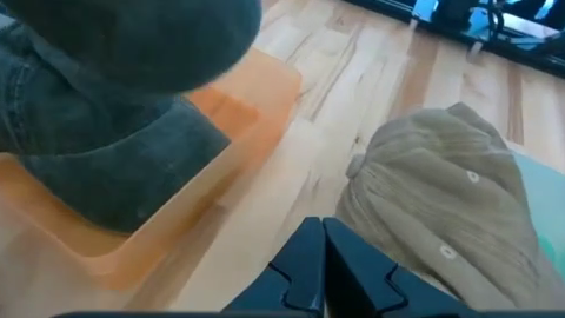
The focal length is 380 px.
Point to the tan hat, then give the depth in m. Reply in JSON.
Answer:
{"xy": [453, 197], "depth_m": 0.223}

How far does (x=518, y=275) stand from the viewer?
0.687 ft

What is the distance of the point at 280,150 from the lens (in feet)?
1.295

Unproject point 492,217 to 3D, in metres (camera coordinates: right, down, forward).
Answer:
(0.124, 0.034, 0.219)

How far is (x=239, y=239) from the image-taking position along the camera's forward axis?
0.318 metres

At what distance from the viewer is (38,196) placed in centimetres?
31.3

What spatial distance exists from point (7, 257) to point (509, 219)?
0.340 meters

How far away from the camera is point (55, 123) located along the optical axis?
0.261 m

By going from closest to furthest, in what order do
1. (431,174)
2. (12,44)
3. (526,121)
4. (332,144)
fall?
(431,174) → (12,44) → (332,144) → (526,121)

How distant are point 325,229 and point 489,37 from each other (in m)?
0.634

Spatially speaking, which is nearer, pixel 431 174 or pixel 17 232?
pixel 431 174

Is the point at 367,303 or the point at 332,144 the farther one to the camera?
the point at 332,144

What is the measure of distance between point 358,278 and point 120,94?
24.0 centimetres

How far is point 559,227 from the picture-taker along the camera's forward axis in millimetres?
345

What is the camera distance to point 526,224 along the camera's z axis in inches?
8.94

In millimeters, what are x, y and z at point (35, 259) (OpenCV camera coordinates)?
(-181, 74, 280)

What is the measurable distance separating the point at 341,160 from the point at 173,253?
191 millimetres

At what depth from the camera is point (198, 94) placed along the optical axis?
43.1cm
